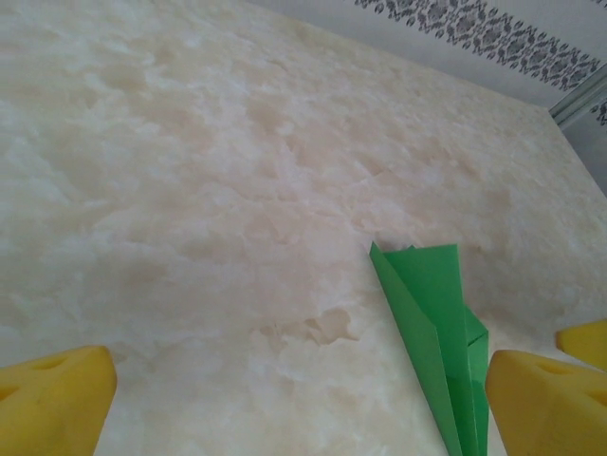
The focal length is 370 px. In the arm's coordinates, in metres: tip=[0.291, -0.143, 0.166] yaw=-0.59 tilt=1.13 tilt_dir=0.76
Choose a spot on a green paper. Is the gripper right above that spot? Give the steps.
Green paper: at (446, 339)
Spot straight below the gripper: (180, 436)
Offset right in the picture: about 0.175 m
Offset up in the picture: about 0.071 m
Picture right, in the arm's axes = (cos(yaw), sin(yaw)) = (cos(-0.59), sin(-0.59)) = (0.831, -0.556)
Picture up, in the arm's axes = (-sin(yaw), cos(yaw)) = (0.556, 0.831)
Move = offset right * picture right + offset up * picture up = 0.175 * (0.831, -0.556) + 0.071 * (0.556, 0.831) = (0.185, -0.038) m
Target = tip + move = (0.291, -0.143) + (0.185, -0.038) = (0.476, -0.181) m
Distance to move = sqrt(0.185^2 + (-0.038)^2) = 0.189 m
Lined up (within 0.02 m)? 0.189 >= 0.02, so no
